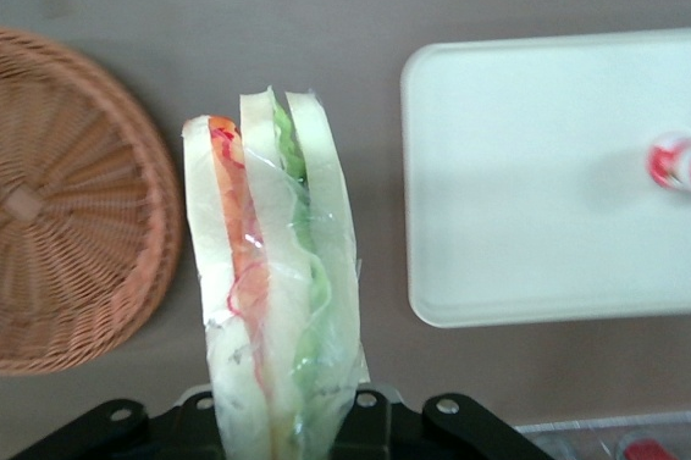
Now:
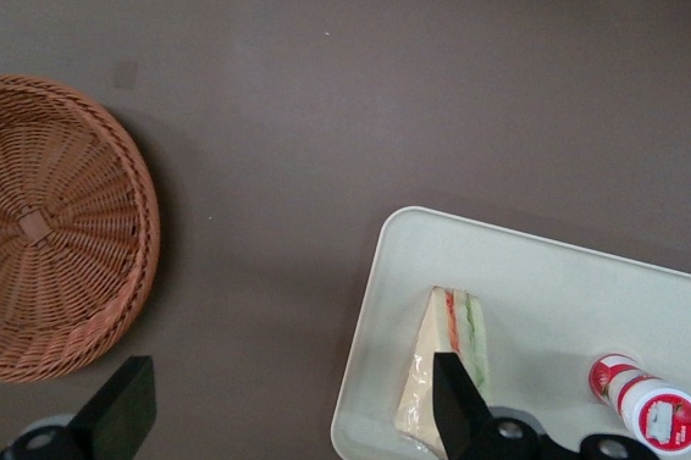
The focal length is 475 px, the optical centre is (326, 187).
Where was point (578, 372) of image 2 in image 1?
[635, 165]
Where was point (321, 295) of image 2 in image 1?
[360, 175]
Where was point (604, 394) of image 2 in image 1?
[671, 176]
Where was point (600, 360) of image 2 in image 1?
[654, 145]
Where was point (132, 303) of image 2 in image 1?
[168, 245]
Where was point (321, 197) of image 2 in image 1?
[328, 69]
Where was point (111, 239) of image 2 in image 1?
[114, 190]
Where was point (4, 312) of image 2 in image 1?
[30, 305]
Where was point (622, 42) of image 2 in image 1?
out of view
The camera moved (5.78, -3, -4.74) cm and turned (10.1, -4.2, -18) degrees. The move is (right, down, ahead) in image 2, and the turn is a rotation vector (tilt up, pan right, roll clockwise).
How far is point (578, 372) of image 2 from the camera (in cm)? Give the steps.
Same point in image 1: (635, 165)
Lens distortion: small
Corrected for the turn = (635, 165) rotated by (-10.1, 4.2, 18) degrees = (673, 360)
Disparity in x = 673 - 578 = 95 px
Pixels from centre = 673 - 326 = 347 px
Depth = (focal length · move right - pixels from centre · move ahead) / disparity = (475 · 5.78 - 347 · (-4.74)) / 95 = (2745.5 - (-1644.78)) / 95 = 4390.28 / 95 = 46.2 cm
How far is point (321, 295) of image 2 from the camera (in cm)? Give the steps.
Same point in image 1: (360, 175)
Lens distortion: small
Corrected for the turn = (360, 175) rotated by (-10.1, 4.2, 18) degrees = (384, 275)
Disparity in x = 384 - 321 = 63 px
Pixels from centre = 384 - 326 = 58 px
Depth = (focal length · move right - pixels from centre · move ahead) / disparity = (475 · 5.78 - 58 · (-4.74)) / 63 = (2745.5 - (-274.92)) / 63 = 3020.42 / 63 = 47.9 cm
